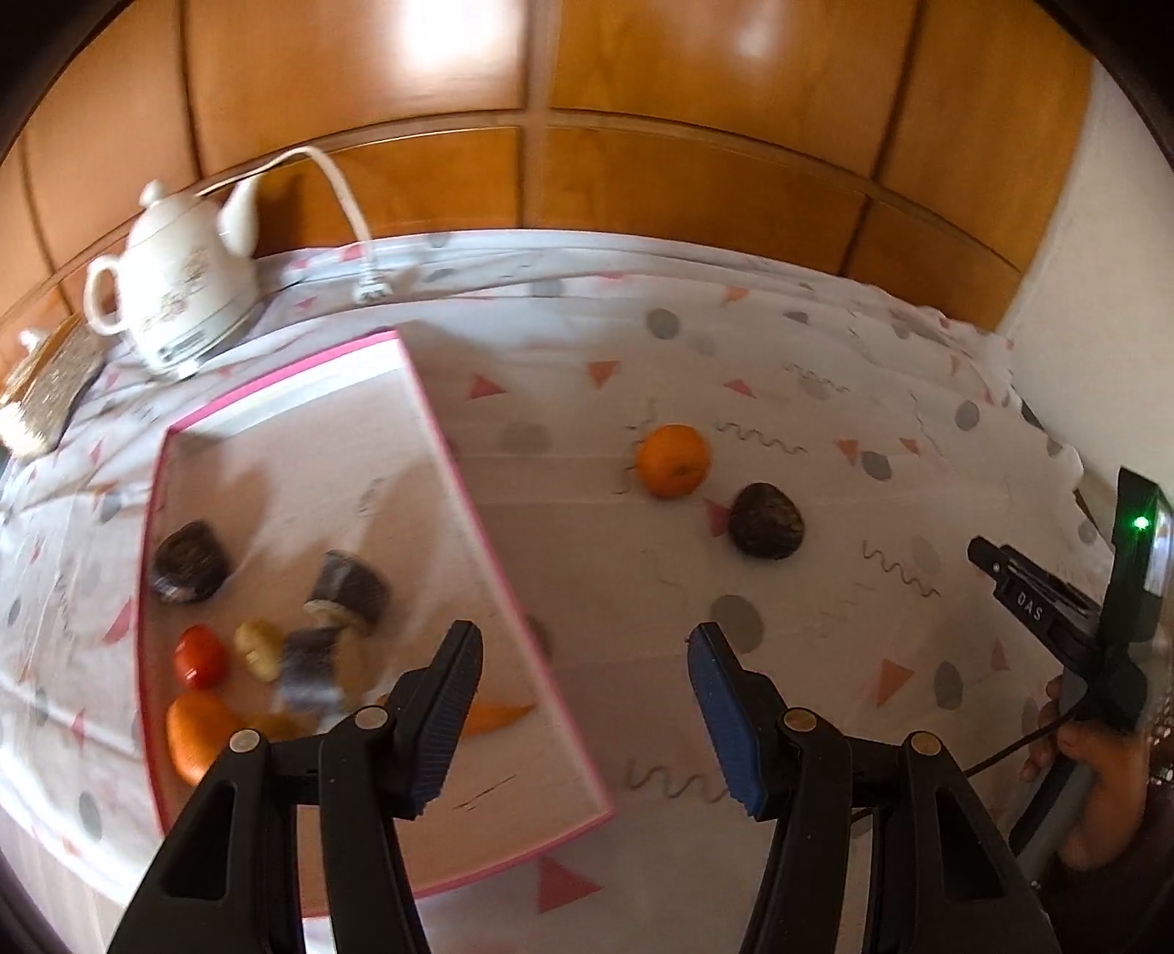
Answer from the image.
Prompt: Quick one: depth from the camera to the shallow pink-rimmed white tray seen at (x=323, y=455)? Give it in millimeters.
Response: 233mm

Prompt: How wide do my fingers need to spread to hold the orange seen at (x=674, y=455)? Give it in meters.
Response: 0.04m

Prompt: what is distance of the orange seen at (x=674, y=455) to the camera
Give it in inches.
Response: 9in

